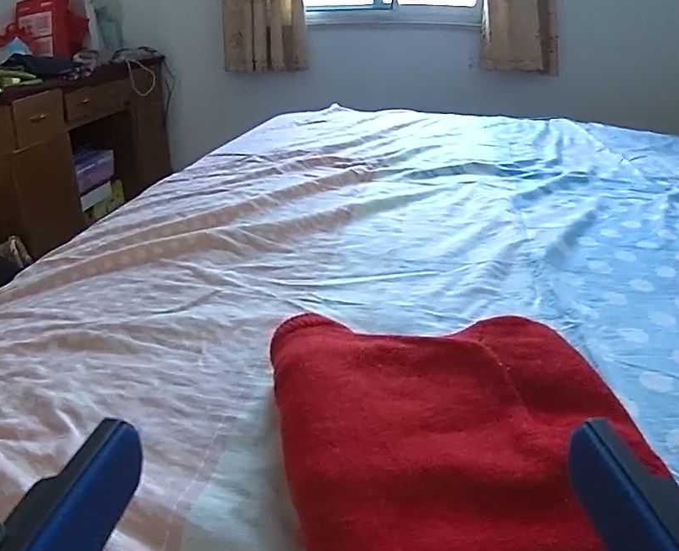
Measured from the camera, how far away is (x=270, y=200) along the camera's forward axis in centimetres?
68.3

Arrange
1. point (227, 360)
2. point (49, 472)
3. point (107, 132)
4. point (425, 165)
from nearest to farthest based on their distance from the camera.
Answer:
point (49, 472)
point (227, 360)
point (425, 165)
point (107, 132)

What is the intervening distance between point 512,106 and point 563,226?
5.619 ft

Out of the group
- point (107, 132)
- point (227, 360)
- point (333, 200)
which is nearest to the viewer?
point (227, 360)

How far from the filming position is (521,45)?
1916 millimetres

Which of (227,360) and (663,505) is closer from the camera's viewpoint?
(663,505)

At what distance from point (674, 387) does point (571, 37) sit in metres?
2.109

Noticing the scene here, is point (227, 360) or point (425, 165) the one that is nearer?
point (227, 360)

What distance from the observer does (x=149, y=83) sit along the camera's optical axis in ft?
7.142

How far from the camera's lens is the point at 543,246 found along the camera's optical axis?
1.854ft

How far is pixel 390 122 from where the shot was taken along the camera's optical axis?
130.9 cm

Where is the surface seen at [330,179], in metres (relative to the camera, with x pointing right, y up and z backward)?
(-0.015, 0.151, -0.796)

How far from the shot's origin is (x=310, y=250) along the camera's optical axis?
57.6cm

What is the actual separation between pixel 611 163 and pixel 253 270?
819 mm

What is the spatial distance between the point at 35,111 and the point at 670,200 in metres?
1.808

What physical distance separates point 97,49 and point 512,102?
1945mm

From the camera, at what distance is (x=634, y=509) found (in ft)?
0.233

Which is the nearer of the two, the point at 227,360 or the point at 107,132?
the point at 227,360

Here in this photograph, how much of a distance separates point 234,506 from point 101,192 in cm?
205.2

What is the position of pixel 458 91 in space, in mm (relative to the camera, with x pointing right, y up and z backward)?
(530, 822, -2157)

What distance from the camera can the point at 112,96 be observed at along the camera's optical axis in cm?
192.1

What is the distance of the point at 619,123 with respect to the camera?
79.84 inches

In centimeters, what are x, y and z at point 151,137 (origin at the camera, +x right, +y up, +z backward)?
(-89.8, 65.9, -228.0)
